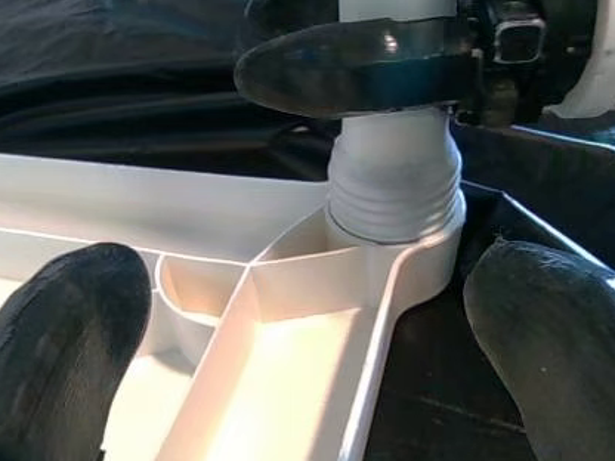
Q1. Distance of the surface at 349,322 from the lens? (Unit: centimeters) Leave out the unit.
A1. 23.6

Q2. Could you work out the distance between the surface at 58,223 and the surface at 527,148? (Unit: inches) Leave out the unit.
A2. 9.4

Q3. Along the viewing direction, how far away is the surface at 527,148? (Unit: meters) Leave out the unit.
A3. 0.309

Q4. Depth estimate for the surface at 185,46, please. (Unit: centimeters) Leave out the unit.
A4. 41.7

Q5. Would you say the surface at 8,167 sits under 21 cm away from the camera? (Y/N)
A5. N.

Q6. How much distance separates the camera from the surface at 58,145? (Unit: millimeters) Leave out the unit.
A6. 344

